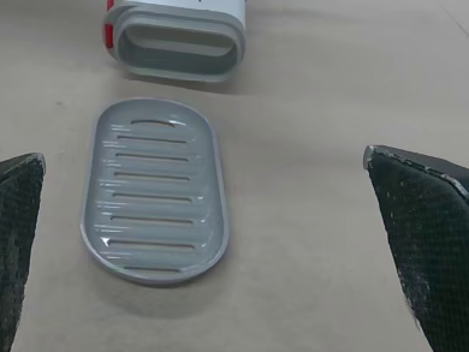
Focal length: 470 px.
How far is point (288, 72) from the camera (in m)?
0.280
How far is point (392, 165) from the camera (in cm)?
8.8
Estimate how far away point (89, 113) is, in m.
0.226
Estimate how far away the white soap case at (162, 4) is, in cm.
22.9
